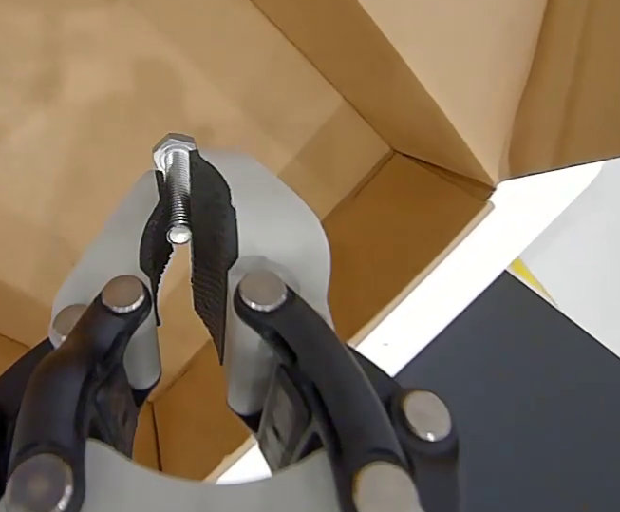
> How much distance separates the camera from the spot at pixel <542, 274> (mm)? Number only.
1656
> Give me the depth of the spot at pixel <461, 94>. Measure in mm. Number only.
174
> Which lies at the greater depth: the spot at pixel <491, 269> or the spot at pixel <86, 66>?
spot at pixel <491, 269>
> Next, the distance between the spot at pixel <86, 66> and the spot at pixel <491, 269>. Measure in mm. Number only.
279
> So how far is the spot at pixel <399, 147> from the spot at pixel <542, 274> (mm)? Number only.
1585
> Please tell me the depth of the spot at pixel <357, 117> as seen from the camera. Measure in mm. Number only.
230
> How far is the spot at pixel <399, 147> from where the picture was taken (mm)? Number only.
236
